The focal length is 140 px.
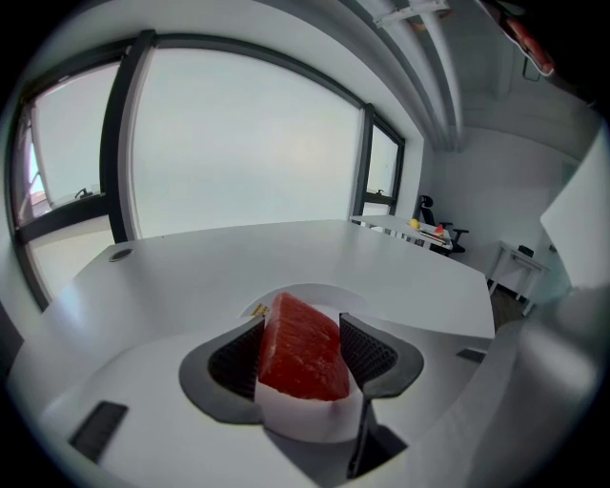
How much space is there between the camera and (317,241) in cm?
37.5

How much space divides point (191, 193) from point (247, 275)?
2.152 feet

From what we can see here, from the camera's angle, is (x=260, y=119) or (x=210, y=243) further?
(x=260, y=119)

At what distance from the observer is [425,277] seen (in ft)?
0.805

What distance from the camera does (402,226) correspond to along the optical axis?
2.531 feet

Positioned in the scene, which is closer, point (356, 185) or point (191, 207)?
point (191, 207)

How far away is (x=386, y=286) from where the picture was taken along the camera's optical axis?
0.725 feet

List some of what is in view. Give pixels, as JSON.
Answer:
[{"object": "white round plate", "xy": [310, 425]}]

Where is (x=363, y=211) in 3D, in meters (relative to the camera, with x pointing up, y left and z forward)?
(0.354, -0.608, 1.411)

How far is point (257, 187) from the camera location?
0.765 m

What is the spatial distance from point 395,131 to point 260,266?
2041mm

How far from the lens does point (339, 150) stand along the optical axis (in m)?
1.009

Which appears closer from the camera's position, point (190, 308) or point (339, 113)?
point (190, 308)

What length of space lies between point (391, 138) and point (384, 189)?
0.601 metres

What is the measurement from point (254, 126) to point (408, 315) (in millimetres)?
962

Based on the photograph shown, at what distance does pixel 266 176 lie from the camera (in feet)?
2.533

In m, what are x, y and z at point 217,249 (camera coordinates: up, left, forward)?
(-0.009, 0.188, 0.283)

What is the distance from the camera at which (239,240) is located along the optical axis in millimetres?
335
